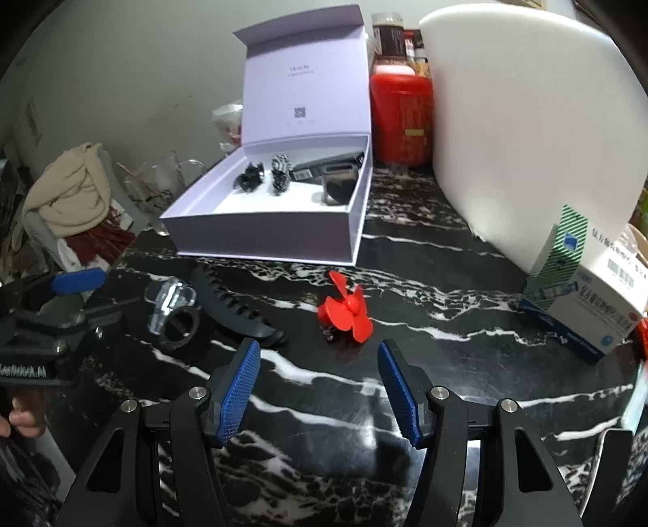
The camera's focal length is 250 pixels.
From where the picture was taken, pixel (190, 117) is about 23.0 inches away.
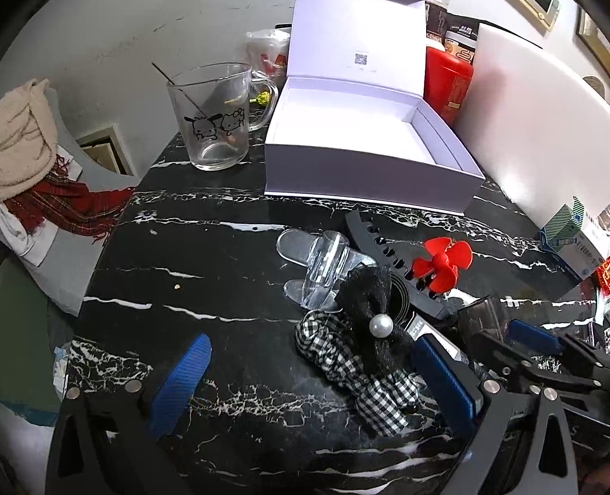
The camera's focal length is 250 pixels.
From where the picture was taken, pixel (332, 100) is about 13.7 inches away.
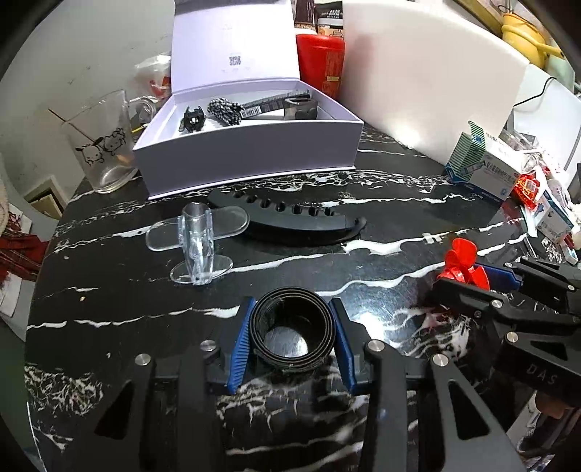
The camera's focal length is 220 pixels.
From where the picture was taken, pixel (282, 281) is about 5.8 inches away.
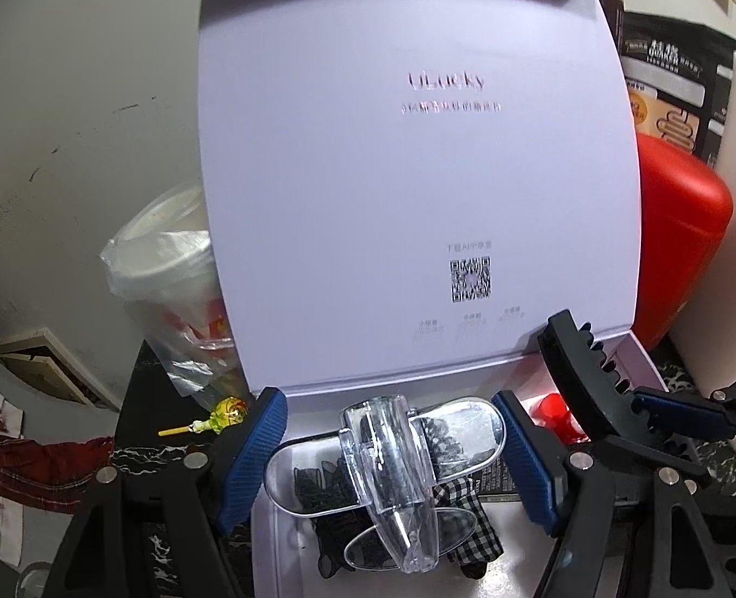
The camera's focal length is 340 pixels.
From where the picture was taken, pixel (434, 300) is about 5.8 inches away.
